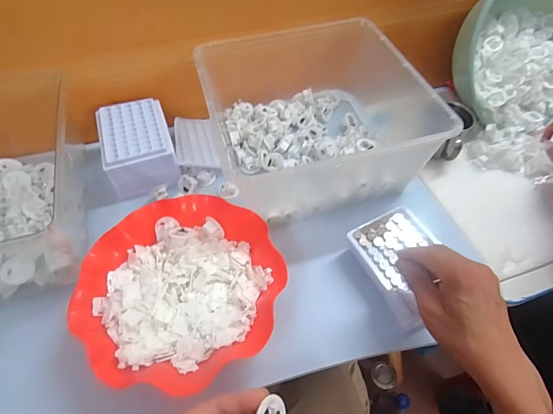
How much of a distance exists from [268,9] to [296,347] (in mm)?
513

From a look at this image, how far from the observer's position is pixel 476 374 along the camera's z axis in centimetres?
28.3

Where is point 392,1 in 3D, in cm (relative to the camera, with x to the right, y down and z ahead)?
(20.9, -36.8, 59.5)

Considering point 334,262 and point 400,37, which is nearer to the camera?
point 334,262

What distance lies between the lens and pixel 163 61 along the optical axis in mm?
562

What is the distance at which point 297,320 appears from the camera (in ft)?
1.364

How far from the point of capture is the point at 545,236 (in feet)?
1.794

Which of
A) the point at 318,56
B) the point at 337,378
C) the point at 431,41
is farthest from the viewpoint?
the point at 431,41

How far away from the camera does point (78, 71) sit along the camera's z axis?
1.696 feet

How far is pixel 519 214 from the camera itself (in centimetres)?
58.0

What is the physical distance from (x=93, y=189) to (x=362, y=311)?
0.426 metres

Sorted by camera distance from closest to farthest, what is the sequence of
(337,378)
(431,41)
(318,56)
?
(337,378) → (318,56) → (431,41)

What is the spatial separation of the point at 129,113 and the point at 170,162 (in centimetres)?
11.1

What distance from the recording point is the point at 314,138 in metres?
0.570

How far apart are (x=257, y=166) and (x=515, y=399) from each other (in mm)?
424

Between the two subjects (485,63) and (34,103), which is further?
(485,63)

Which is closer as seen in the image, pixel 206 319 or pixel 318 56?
pixel 206 319

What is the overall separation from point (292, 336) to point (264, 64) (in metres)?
0.446

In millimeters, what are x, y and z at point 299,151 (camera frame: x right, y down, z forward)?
(39, -92, 561)

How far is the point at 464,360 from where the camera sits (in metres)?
0.288

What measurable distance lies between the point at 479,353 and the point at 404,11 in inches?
23.42

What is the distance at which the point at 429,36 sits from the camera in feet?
2.163

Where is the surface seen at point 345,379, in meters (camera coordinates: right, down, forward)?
(0.101, 0.253, 0.496)
